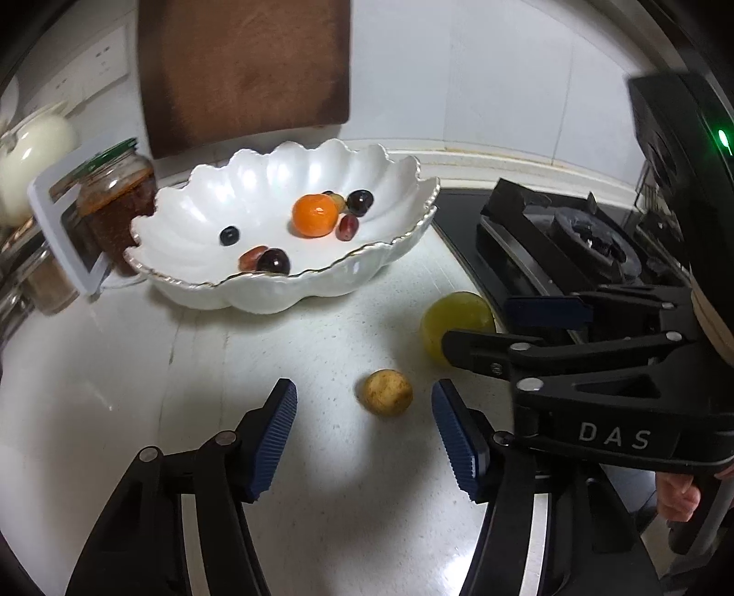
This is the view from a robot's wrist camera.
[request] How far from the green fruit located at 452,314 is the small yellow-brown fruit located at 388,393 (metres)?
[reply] about 0.057 meters
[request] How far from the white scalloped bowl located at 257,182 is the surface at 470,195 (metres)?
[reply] about 0.286 meters
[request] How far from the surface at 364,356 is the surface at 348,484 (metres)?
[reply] about 0.084 meters
